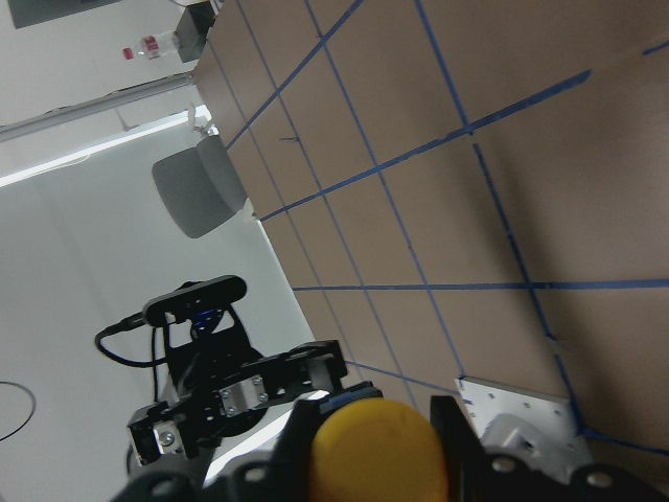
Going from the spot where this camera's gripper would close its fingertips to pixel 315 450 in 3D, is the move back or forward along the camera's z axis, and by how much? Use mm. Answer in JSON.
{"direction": "back", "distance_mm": 29}

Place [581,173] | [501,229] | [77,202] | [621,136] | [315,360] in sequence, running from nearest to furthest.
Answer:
1. [315,360]
2. [621,136]
3. [581,173]
4. [501,229]
5. [77,202]

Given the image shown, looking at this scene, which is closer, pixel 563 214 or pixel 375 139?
pixel 563 214

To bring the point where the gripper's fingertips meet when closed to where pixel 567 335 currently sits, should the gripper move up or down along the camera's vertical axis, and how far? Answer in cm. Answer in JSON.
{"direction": "down", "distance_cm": 6.0}

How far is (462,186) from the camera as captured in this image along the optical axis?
2.356 feet

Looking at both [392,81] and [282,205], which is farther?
[282,205]

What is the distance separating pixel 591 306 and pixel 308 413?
0.582m

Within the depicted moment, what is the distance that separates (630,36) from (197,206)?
6.862ft

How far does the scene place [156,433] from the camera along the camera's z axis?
1.004ft

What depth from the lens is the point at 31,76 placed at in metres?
2.267

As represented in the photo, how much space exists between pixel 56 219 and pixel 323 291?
1.665m

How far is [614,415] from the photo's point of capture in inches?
26.43

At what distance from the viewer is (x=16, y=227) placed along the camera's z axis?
2266mm

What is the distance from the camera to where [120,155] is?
245.9cm

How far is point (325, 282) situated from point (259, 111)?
469 millimetres

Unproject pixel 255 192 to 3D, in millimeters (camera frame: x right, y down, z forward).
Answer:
(-240, -172, 1439)

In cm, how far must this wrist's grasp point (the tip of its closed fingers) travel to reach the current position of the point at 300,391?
18.3

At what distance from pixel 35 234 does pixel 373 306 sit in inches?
75.58

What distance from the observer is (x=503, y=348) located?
0.805m

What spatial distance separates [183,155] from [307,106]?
1543 mm

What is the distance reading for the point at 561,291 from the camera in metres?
0.652

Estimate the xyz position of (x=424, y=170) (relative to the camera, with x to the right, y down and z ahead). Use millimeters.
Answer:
(140, -127, 772)

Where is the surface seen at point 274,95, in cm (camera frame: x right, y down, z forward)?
(-13.8, -34.4, 107.5)

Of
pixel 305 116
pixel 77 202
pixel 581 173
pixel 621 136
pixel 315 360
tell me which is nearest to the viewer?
pixel 315 360

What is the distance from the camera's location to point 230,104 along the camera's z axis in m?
1.299

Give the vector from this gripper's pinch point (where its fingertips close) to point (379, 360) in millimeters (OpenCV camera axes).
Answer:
(98, 220, 1076)

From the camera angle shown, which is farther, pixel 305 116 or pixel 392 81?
pixel 305 116
